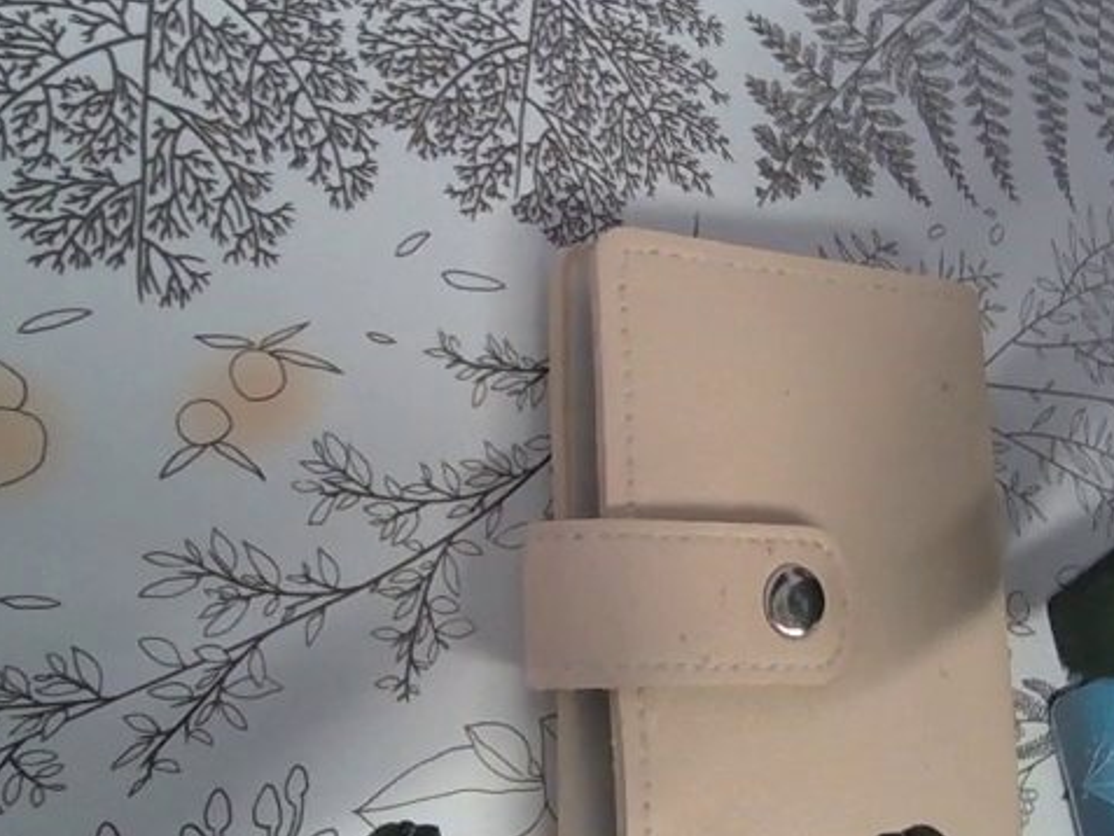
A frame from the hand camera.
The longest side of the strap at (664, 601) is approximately 4.5 centimeters.
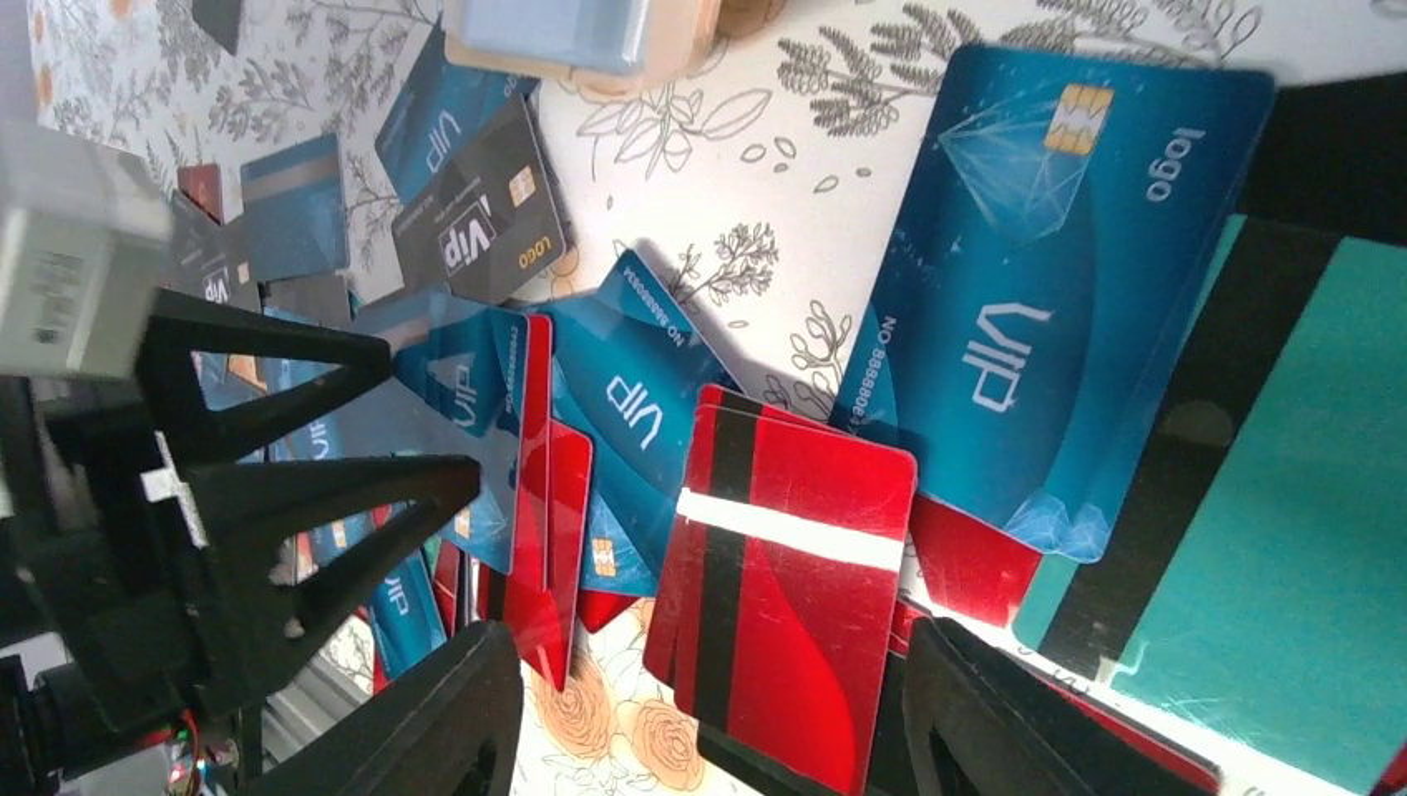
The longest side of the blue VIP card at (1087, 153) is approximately 8.5 centimeters.
